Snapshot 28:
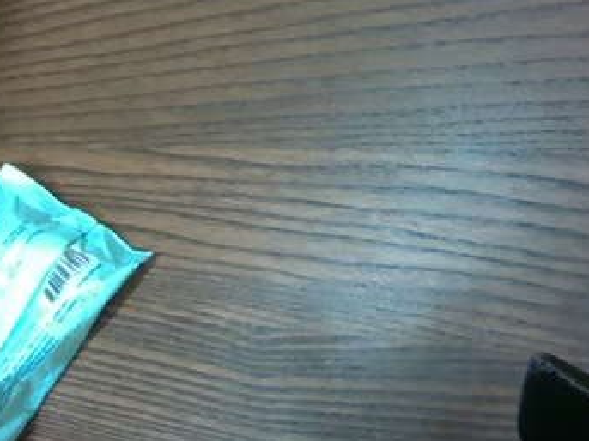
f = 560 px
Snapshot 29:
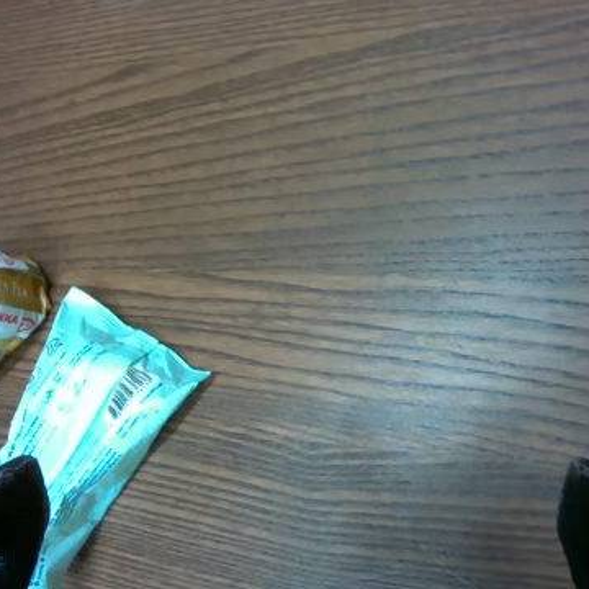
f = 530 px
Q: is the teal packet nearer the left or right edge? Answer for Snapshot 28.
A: left
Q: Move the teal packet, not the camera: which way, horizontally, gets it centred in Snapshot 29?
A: right
